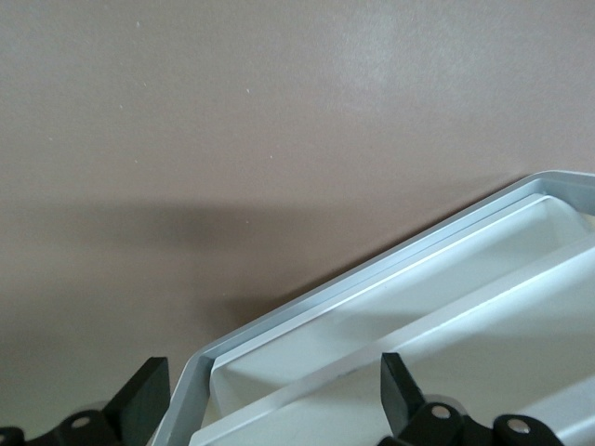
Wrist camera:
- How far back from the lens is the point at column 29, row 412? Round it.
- 31 cm.
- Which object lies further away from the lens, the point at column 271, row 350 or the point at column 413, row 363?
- The point at column 271, row 350.
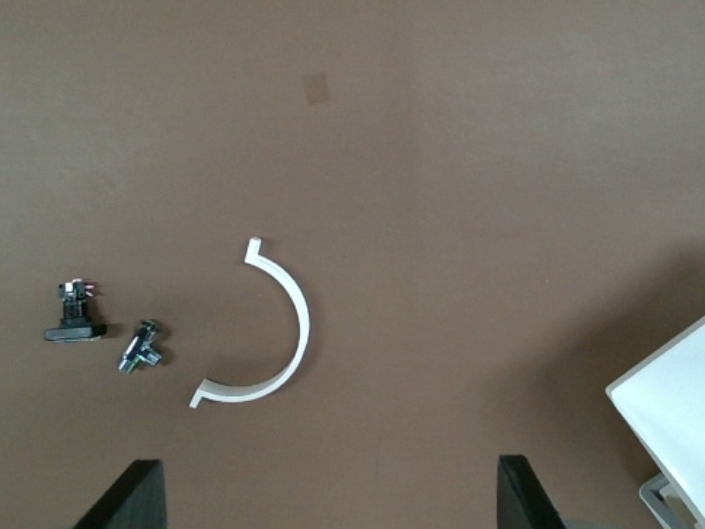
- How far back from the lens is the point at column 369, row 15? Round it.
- 56 cm.
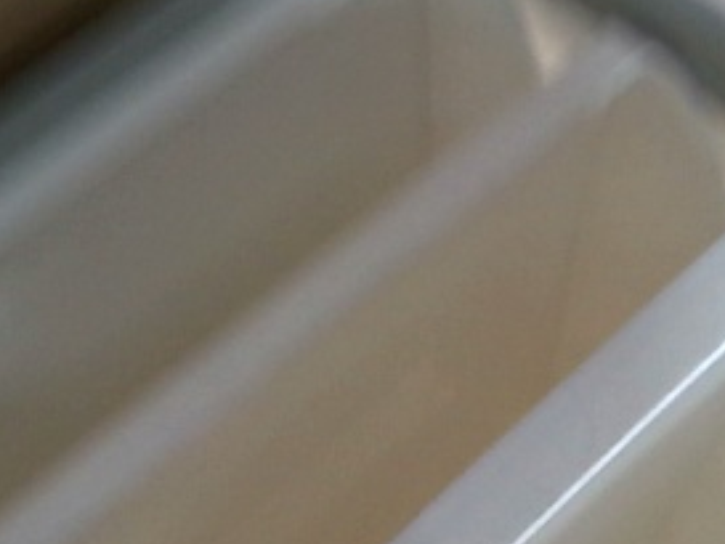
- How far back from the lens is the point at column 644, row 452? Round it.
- 27 cm.
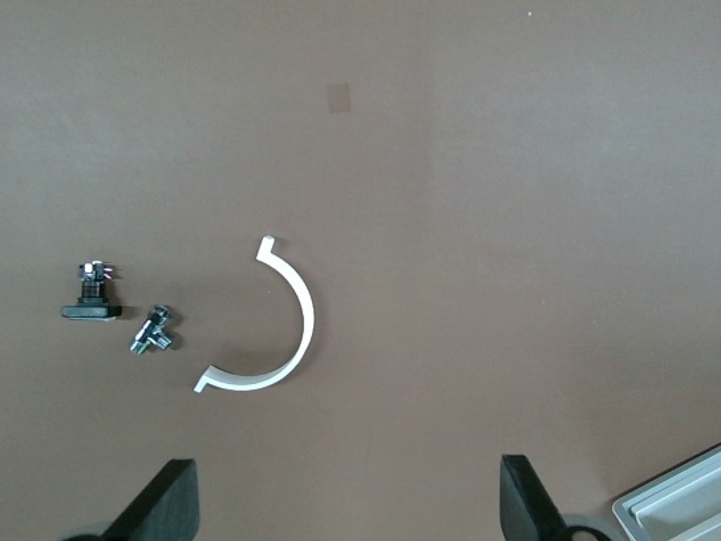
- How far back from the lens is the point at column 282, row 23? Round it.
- 54 cm.
